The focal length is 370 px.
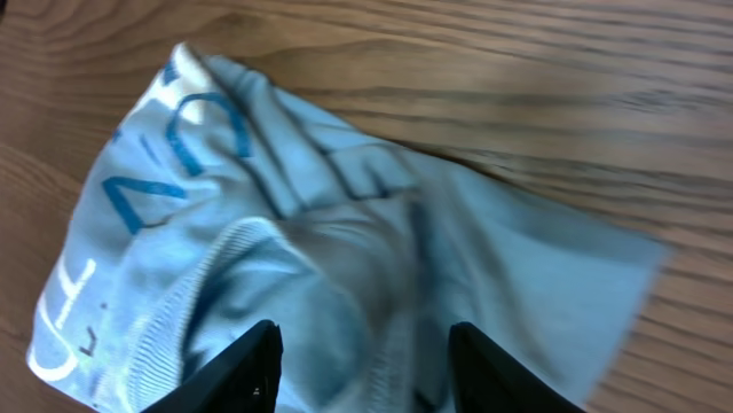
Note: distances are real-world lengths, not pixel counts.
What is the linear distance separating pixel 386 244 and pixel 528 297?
5.6 centimetres

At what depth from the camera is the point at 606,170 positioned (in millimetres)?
127

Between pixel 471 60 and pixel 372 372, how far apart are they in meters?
0.116

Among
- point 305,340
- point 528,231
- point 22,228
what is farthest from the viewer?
point 22,228

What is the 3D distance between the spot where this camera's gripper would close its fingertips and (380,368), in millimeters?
28

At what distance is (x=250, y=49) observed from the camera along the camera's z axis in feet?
0.593

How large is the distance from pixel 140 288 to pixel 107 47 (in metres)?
0.178

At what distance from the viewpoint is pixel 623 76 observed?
122 mm

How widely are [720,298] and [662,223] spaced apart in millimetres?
29

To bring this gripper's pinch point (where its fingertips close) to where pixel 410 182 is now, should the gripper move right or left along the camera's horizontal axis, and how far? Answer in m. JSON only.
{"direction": "right", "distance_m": 0.019}

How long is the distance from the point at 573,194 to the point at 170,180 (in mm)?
149

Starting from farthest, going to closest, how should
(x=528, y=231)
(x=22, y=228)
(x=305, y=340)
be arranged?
1. (x=22, y=228)
2. (x=528, y=231)
3. (x=305, y=340)

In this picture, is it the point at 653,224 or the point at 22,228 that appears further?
the point at 22,228

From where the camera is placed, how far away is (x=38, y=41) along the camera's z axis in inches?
9.87

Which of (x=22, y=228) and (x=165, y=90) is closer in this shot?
(x=165, y=90)

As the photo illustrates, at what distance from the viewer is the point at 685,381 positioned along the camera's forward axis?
0.126 m

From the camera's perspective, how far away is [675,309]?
125mm

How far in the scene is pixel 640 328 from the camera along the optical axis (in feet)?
0.425

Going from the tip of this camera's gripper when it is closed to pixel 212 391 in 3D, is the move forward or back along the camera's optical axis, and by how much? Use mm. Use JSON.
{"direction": "back", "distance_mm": 36}

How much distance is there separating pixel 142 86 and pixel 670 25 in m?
0.246

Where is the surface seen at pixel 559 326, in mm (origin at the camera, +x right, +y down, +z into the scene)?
(71, 44, 134)

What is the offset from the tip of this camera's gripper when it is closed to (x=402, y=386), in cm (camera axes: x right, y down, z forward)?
(1.3, 2.4, 2.6)

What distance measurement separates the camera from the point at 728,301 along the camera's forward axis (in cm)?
11.9

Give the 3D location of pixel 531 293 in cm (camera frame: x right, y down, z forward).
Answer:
(6.1, 3.2, 13.5)

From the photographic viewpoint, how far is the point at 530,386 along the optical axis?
0.199 feet

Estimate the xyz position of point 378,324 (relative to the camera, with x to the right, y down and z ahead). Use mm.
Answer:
(5, 38, 117)

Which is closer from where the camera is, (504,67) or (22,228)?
(504,67)
